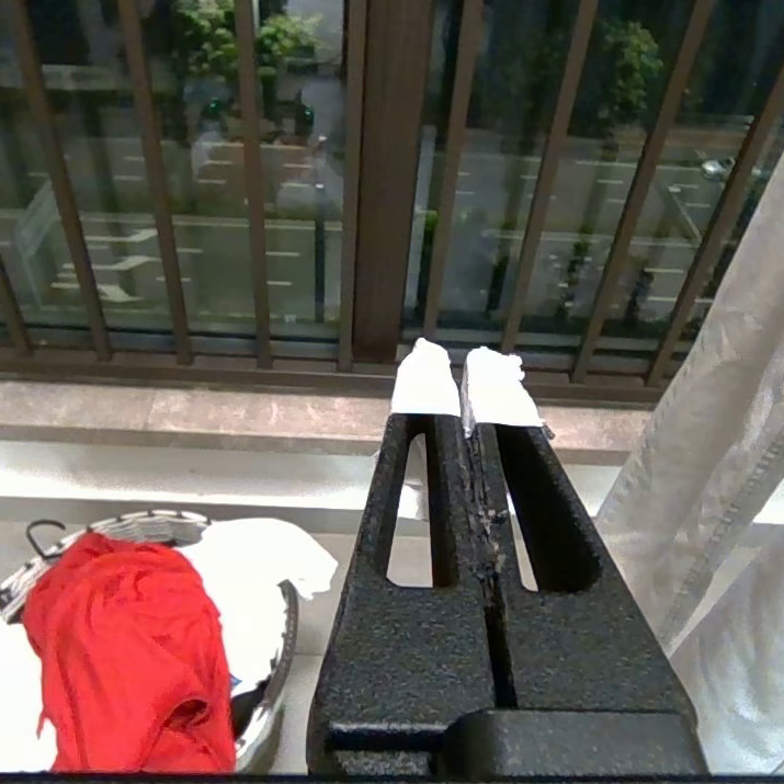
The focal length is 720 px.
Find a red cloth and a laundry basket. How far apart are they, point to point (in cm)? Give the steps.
Red cloth: at (122, 623), depth ≈ 81.0 cm
Laundry basket: at (170, 527), depth ≈ 98.3 cm
Offset in the image plane ≈ 7.7 cm
Depth offset = 98.3 - 81.0 = 17.3 cm
Distance = √(offset in the image plane² + depth offset²) = √(7.7² + 17.3²) = 18.9 cm
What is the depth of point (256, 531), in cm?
94.1
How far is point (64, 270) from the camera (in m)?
1.104
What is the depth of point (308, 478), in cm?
130.7
